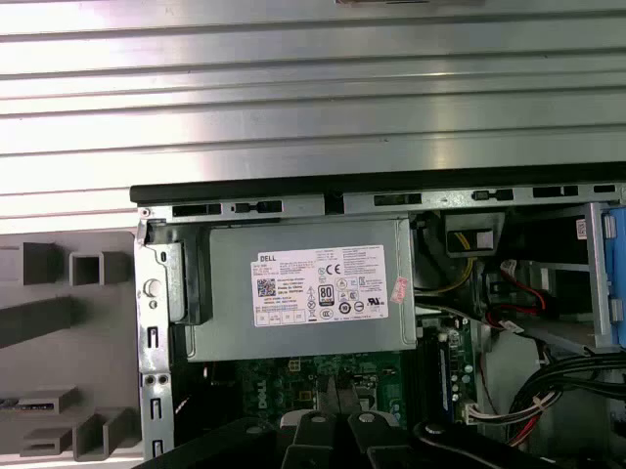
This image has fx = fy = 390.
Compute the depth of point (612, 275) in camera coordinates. 22.8 cm
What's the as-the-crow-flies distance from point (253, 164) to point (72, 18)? 15.4 cm
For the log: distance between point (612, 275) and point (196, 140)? 26.8 cm
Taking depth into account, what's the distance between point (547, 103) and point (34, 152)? 33.7 cm
